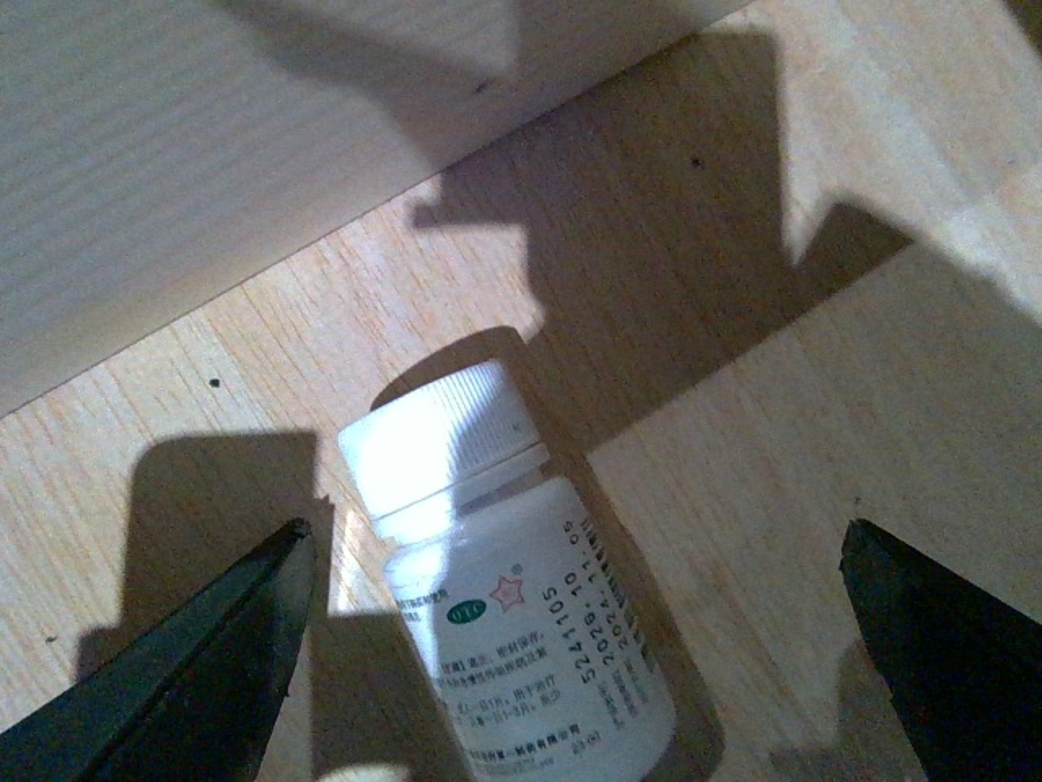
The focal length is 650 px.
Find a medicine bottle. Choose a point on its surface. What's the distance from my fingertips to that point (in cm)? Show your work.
Where the fingertips would meet: pixel (572, 544), depth ≈ 10.0 cm
Medicine bottle: pixel (544, 675), depth ≈ 8.2 cm
Ahead = object depth - fingertip depth = 8.2 - 10.0 = -1.8 cm
Right of the fingertips ≈ -0.5 cm
Down from the fingertips ≈ 1.2 cm
Straight-line distance = √(ahead² + right² + down²) = √((-1.8)² + (-0.5)² + 1.2²) = 2.2 cm
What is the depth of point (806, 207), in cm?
12.4
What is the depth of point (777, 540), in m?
0.12
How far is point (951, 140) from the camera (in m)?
0.13
